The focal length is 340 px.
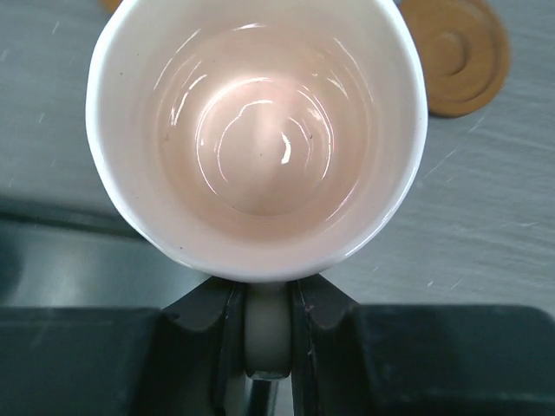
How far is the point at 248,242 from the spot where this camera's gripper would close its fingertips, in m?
0.043

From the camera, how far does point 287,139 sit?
126 millimetres

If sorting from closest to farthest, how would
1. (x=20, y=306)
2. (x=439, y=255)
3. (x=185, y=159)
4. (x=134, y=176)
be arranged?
(x=134, y=176) → (x=185, y=159) → (x=20, y=306) → (x=439, y=255)

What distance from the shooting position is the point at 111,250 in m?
0.251

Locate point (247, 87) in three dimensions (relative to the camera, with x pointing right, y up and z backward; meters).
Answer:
(-0.009, 0.046, -0.124)

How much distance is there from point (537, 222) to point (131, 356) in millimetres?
351

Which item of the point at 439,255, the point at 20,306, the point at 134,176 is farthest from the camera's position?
the point at 439,255

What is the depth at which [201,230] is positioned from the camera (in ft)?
0.346

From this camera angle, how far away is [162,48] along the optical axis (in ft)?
0.323

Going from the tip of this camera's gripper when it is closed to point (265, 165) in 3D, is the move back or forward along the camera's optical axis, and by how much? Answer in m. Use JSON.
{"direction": "back", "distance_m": 0.023}

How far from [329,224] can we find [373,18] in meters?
0.057

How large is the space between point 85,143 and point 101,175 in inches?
7.79

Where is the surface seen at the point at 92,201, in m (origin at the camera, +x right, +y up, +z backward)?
(-0.134, 0.008, -0.252)

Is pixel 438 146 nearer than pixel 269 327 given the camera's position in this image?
No

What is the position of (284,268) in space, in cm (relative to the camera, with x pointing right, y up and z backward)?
(0.3, -1.5, -9.3)

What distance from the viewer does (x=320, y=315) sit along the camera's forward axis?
74 mm

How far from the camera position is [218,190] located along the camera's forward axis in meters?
0.126

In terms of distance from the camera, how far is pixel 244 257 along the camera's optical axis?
9.7 cm

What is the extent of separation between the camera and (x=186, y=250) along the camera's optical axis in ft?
0.300

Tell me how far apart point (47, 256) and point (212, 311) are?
0.227 m

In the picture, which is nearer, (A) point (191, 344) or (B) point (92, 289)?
(A) point (191, 344)

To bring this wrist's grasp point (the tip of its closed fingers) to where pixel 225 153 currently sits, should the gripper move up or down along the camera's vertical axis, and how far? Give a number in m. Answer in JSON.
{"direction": "up", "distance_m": 0.039}

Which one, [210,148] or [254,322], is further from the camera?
[210,148]

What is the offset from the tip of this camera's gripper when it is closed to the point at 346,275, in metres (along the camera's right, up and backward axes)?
(0.060, -0.032, -0.119)

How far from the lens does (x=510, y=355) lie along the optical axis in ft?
0.102

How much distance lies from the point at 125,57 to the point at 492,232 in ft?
0.993

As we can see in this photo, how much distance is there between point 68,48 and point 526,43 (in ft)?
1.257
